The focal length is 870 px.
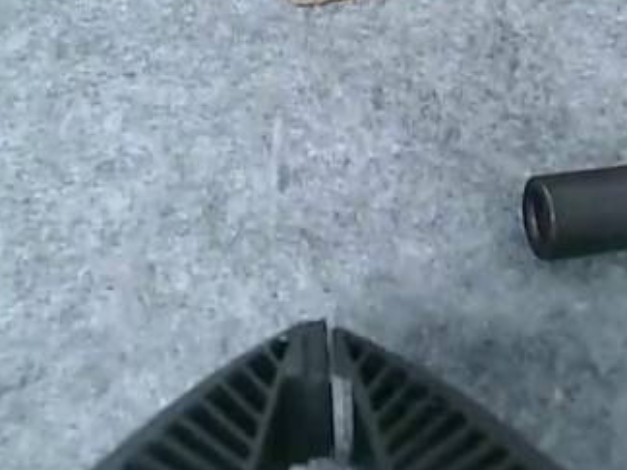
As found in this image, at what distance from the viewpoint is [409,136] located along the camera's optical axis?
0.199 meters

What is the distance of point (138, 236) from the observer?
0.618ft

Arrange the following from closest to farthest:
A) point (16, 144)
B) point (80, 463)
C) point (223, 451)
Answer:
point (223, 451), point (80, 463), point (16, 144)

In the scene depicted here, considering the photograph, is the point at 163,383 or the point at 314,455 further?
the point at 163,383

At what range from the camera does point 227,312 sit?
182 millimetres

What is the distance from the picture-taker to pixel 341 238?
0.188 m

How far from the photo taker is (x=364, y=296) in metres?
0.183

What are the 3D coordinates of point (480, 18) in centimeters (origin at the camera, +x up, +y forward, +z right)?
(5.4, 21.3, 4.1)

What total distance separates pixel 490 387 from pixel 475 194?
0.142 feet

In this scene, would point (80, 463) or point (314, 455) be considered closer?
point (314, 455)

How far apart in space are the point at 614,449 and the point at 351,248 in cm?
6.7

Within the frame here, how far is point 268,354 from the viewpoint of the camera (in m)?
0.121

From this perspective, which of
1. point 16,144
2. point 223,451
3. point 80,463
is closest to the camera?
point 223,451

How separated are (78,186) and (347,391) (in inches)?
3.98

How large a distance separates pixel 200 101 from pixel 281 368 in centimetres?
10.0

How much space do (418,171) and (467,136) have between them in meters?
0.015

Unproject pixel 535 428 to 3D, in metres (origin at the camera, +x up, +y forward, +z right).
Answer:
(-0.038, 0.171, 0.044)

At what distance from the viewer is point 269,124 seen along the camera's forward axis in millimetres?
200

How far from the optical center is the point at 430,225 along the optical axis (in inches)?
7.45

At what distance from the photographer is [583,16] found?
0.213 metres

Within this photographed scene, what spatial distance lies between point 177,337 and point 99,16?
0.083 meters

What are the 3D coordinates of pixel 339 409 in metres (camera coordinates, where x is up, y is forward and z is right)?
(-0.023, 0.115, 0.003)

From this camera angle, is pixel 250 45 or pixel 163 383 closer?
pixel 163 383
